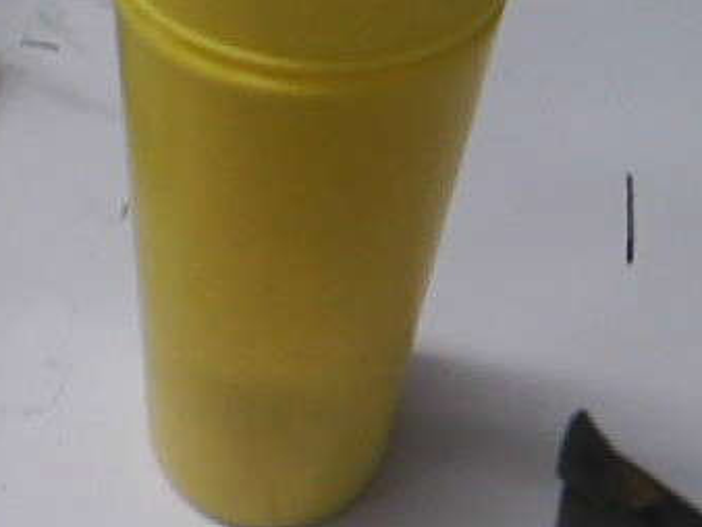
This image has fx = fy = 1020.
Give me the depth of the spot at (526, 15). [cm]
Somewhere near 39.9 cm.
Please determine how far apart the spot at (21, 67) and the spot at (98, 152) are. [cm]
My estimate is 5.2 cm.
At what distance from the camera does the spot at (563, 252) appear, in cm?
I'd estimate 32.4 cm.
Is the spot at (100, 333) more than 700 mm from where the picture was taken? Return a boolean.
False
